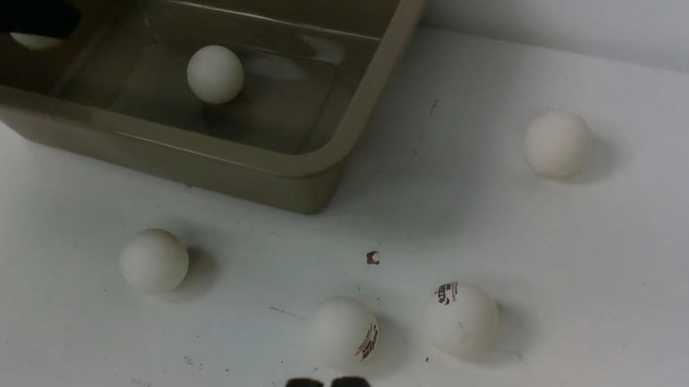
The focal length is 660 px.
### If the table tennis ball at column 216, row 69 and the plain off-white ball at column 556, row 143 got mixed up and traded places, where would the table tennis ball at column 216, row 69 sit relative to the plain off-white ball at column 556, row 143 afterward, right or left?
right

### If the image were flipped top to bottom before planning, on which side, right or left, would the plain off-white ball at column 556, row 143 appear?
right

